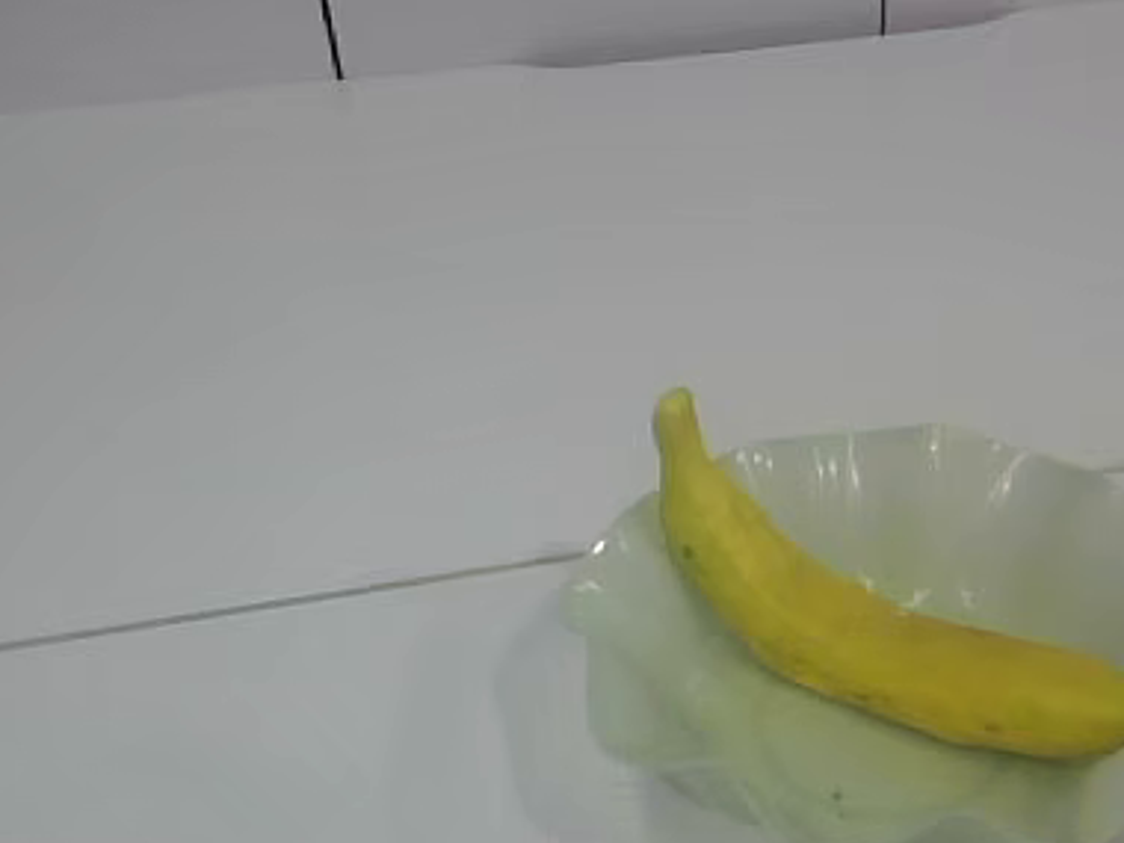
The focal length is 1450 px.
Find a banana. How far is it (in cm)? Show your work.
Position in the image: (956, 681)
Edges: (661, 486), (1081, 757)
Apparent size = √((1081 − 661)² + (757 − 486)²) = 500 px
Physical size ≈ 17.4 cm
Depth = focal length × physical size ÷ apparent size = 1450 × 17.4 ÷ 500 = 50.5 cm
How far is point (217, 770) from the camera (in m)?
0.510
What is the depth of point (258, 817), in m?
0.491
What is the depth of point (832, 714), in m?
0.515
